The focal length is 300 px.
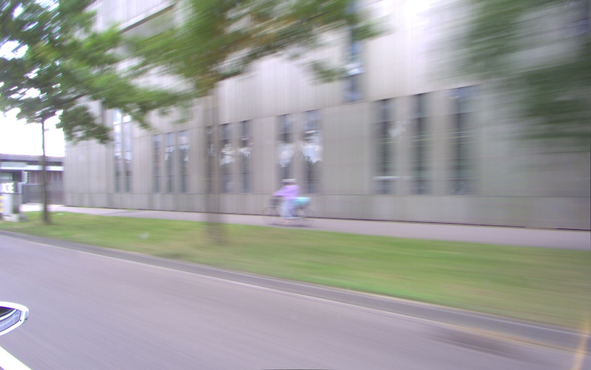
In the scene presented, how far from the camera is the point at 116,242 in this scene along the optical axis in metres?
7.90

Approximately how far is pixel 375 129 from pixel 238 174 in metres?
7.56

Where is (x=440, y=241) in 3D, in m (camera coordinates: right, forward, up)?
(3.83, 8.02, -1.29)

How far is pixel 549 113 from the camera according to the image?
528cm

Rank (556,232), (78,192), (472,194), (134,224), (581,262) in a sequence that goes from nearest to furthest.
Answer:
(581,262) → (556,232) → (472,194) → (134,224) → (78,192)

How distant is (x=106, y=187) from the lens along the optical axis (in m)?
23.1

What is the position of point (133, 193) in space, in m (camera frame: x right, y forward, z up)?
(-11.37, 21.17, -0.21)

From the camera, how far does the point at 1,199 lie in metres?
15.7

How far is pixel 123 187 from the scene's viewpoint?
21859mm

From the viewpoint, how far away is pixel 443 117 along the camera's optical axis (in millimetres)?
10946

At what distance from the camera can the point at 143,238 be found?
8687mm

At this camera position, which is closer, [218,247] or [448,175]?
[218,247]

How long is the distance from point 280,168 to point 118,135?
1460cm

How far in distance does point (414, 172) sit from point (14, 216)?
1820 centimetres

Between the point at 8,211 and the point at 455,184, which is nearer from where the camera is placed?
the point at 455,184

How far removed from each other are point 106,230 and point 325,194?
340 inches

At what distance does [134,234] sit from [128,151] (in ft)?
46.6

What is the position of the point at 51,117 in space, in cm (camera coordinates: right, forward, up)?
(-1019, 1259, 293)

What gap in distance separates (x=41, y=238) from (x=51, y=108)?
5859 millimetres

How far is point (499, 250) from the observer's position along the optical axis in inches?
265

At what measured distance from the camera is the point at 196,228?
10931 mm

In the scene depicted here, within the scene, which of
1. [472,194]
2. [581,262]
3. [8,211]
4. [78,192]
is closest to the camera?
[581,262]
